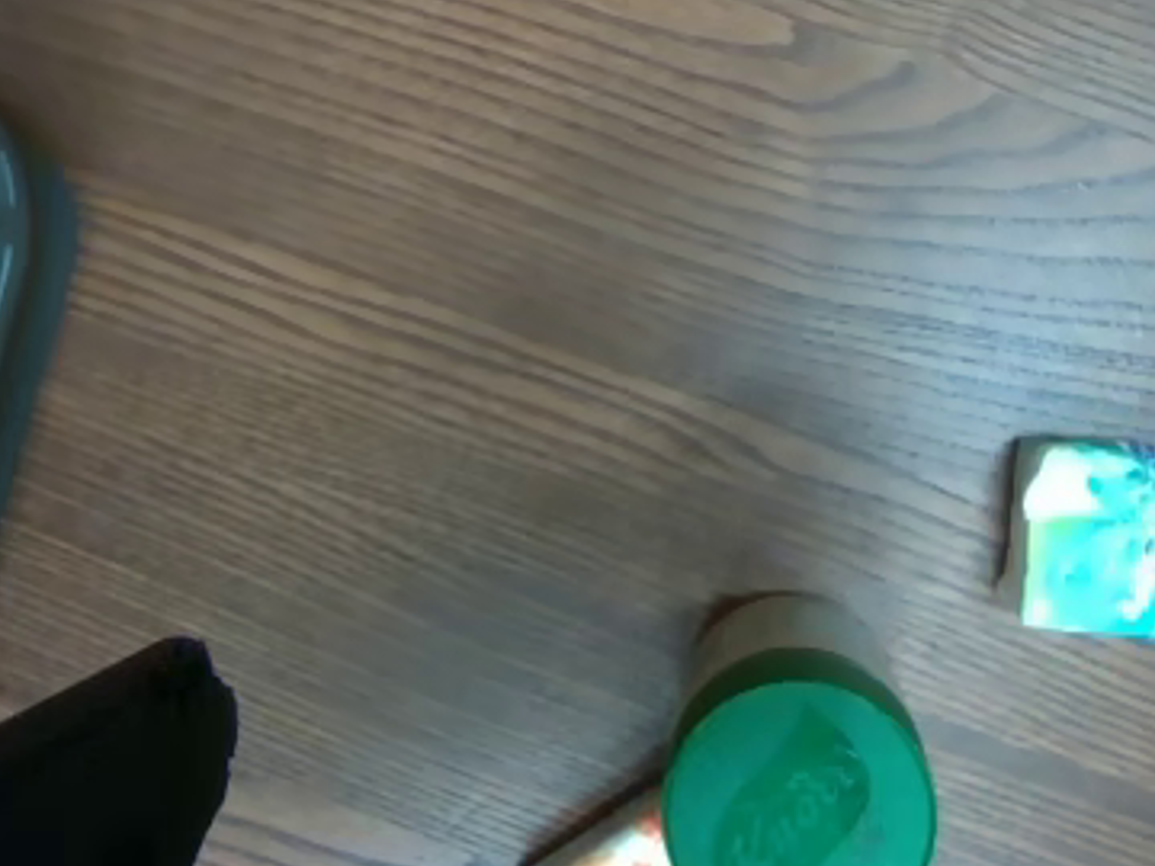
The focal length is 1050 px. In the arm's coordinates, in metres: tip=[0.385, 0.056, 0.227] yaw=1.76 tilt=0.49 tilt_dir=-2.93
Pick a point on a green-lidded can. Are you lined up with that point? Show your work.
Green-lidded can: pixel (800, 800)
Where the gripper would land: (740, 463)
Gap right in the image ≈ 0.015 m
Gap up in the image ≈ -0.069 m
Image right, in the arm's axes = (cos(yaw), sin(yaw)) = (cos(1.76), sin(1.76)) = (-0.188, 0.982)
Image up, in the arm's axes = (-sin(yaw), cos(yaw)) = (-0.982, -0.188)
Move = gap right × image right + gap up × image up = 0.015 × (-0.188, 0.982) + (-0.069) × (-0.982, -0.188) = (0.065, 0.028) m
New position = tip + move = (0.385, 0.056) + (0.065, 0.028) = (0.450, 0.084) m
Distance to move = √(0.065² + 0.028²) = 0.071 m
Lined up (within 0.02 m)? 0.071 ≥ 0.02, so no
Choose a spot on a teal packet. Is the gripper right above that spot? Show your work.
Teal packet: pixel (1150, 534)
Where the gripper would land: (740, 463)
Gap right in the image ≈ 0.117 m
Gap up in the image ≈ -0.016 m
Image right, in the arm's axes = (cos(yaw), sin(yaw)) = (cos(1.76), sin(1.76)) = (-0.188, 0.982)
Image up, in the arm's axes = (-sin(yaw), cos(yaw)) = (-0.982, -0.188)
Move = gap right × image right + gap up × image up = 0.117 × (-0.188, 0.982) + (-0.016) × (-0.982, -0.188) = (-0.006, 0.118) m
New position = tip + move = (0.385, 0.056) + (-0.006, 0.118) = (0.379, 0.174) m
Distance to move = √((-0.006)² + 0.118²) = 0.118 m
Lined up (within 0.02 m)? 0.118 ≥ 0.02, so no
